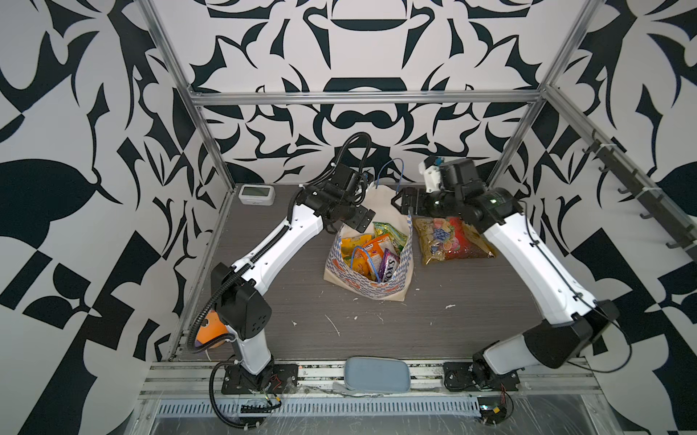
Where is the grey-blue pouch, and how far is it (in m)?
(363, 375), 0.733 m
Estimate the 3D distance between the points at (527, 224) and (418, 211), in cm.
22.3
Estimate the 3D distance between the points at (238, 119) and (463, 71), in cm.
80.3
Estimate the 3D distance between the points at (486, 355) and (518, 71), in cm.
86.9
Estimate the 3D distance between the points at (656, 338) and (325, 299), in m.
0.81
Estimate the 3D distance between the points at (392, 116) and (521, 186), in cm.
57.2
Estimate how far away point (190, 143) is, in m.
0.97
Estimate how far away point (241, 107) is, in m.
1.00
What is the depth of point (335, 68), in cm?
89.7
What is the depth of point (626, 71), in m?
0.70
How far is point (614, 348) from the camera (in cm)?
71.3
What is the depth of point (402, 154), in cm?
114.6
